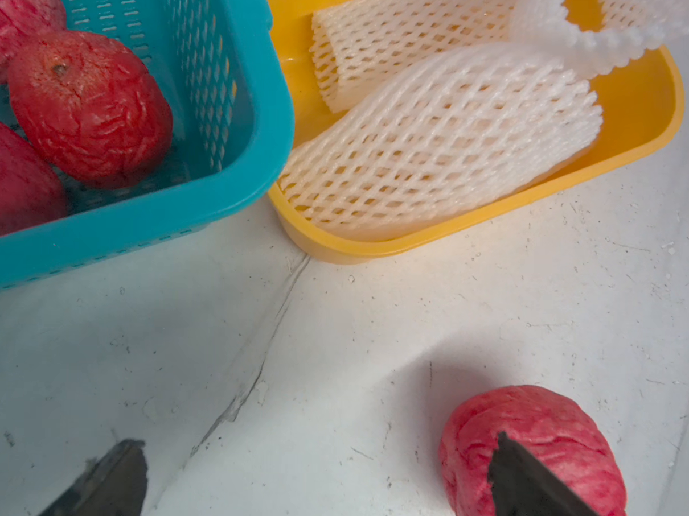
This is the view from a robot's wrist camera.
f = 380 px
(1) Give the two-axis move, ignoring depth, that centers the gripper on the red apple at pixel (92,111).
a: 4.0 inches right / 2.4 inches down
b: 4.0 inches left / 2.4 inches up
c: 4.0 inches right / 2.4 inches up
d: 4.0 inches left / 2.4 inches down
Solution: b
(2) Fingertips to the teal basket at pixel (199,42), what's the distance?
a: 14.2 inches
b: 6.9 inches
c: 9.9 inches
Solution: b
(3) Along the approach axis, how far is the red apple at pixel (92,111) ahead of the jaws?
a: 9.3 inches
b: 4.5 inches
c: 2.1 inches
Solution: b
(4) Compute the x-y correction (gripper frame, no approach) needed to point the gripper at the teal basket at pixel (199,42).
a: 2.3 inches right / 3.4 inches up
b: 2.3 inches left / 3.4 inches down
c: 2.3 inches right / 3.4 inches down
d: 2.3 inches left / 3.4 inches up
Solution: d
